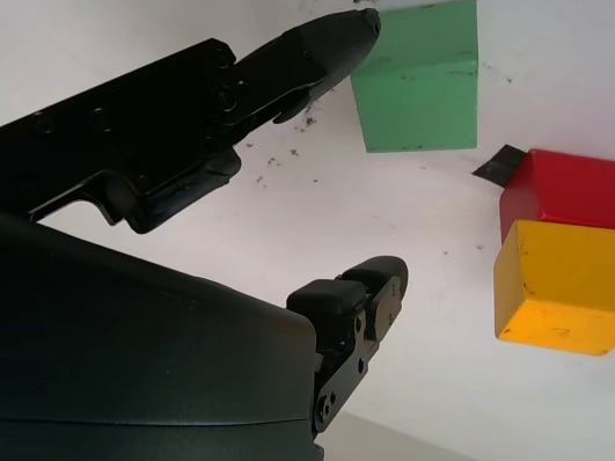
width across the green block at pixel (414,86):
46 mm
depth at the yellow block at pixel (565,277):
199 mm
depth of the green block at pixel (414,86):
178 mm
